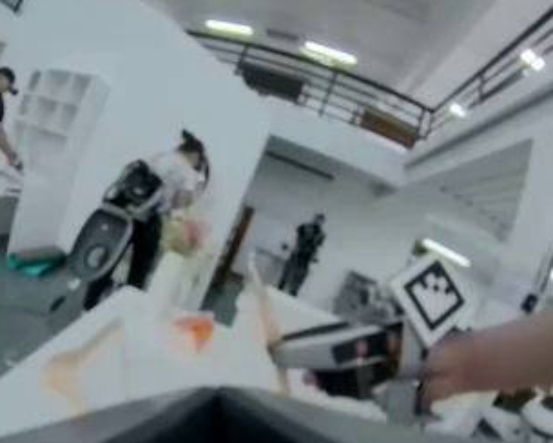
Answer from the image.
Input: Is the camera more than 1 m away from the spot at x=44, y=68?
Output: Yes.
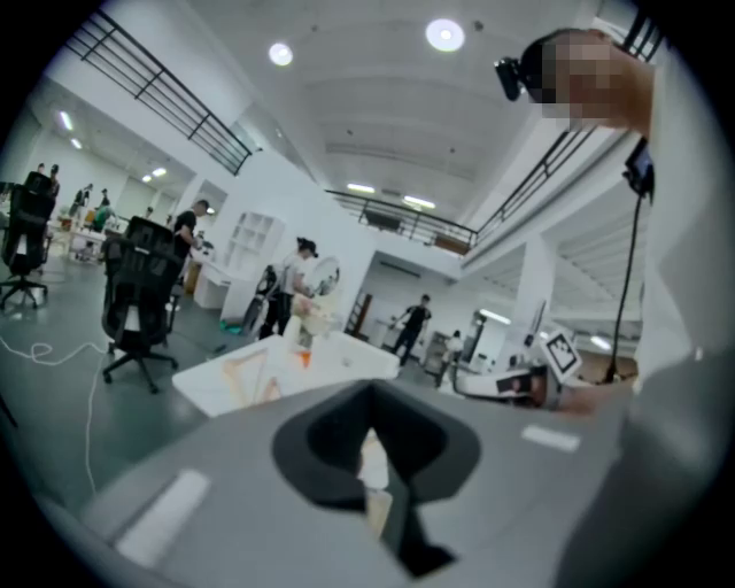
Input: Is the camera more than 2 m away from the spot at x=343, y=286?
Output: Yes.
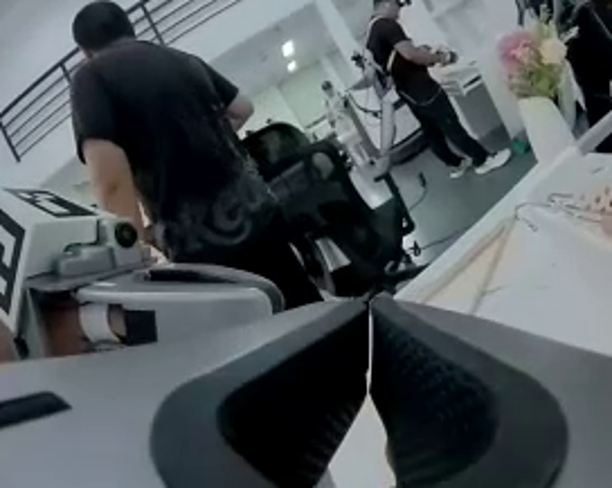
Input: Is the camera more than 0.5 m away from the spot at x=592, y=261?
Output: No.
